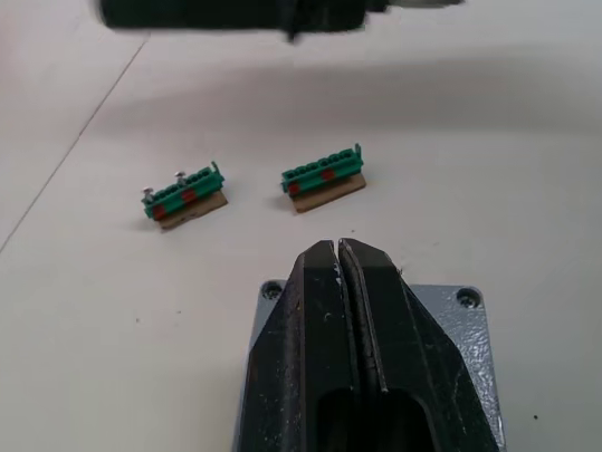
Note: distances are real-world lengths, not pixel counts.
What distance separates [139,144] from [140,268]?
111mm

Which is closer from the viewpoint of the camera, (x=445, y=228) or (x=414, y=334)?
(x=414, y=334)

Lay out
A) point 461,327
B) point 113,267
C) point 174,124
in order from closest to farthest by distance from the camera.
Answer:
point 461,327 < point 113,267 < point 174,124

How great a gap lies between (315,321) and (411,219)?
0.187 m

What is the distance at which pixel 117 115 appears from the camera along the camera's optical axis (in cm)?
34.2

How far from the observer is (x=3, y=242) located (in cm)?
27.4

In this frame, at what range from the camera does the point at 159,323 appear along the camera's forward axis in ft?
0.732

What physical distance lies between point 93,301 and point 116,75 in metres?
0.233

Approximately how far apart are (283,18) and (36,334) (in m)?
0.227

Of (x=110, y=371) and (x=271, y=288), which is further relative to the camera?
(x=110, y=371)

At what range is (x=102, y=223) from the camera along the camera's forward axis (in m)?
0.271

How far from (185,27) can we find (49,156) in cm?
14.7

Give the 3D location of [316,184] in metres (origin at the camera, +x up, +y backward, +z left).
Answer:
(0.024, -0.252, -0.009)

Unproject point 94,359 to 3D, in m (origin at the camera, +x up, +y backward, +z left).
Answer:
(-0.066, -0.215, 0.102)

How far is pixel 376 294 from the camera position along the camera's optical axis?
0.071 m

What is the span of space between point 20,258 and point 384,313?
0.269m

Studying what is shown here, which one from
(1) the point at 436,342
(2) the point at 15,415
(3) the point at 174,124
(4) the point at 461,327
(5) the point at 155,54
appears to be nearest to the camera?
(1) the point at 436,342

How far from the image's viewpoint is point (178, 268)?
24.3cm

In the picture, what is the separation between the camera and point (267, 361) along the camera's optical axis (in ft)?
0.210

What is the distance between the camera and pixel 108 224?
0.885 feet

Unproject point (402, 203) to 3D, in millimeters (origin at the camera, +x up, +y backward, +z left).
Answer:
(13, -251, -58)

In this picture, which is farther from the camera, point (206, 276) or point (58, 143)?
point (58, 143)

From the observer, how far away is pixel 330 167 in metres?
0.250
